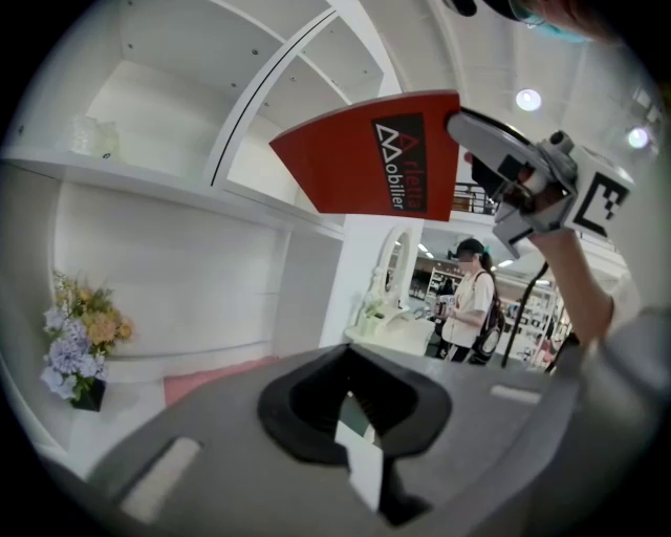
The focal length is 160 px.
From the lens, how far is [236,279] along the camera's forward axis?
42.2cm

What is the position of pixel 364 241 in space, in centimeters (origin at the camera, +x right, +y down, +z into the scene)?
(12.8, -14.9, 89.5)

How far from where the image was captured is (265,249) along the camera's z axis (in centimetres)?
47.4

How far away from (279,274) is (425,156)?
522mm

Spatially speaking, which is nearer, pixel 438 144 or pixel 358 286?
pixel 438 144

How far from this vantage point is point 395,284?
148.7cm

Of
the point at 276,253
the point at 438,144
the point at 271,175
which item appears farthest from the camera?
the point at 276,253

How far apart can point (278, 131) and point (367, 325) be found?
1006 mm

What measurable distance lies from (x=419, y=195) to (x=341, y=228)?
20.8 cm

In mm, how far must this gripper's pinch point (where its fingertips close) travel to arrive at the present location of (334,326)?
809

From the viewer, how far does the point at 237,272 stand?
16.55 inches

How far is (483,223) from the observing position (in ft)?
7.443

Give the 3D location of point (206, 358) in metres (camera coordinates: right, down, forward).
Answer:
(-0.425, 0.284, 0.364)

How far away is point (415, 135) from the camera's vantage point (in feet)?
0.389

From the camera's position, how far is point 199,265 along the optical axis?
0.335 meters

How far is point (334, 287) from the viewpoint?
40.6 cm

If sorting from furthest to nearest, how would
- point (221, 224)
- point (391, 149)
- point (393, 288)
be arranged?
point (393, 288) > point (221, 224) > point (391, 149)

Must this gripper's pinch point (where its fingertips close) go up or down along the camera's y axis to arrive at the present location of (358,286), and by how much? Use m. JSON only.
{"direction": "down", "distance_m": 0.065}

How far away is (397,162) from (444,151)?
0.165 feet

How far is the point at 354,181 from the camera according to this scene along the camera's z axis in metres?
0.191

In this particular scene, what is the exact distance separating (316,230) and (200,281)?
1.146ft

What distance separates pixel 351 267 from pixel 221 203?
706mm

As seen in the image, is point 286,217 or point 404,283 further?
point 404,283

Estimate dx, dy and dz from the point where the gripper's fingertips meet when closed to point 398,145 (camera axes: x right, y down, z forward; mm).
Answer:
(50, -179, 24)

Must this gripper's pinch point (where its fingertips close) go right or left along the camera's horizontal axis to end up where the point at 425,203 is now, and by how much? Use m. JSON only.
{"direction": "right", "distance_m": 0.102}

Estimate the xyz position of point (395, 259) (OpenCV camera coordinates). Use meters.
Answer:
(0.533, -0.080, 1.519)
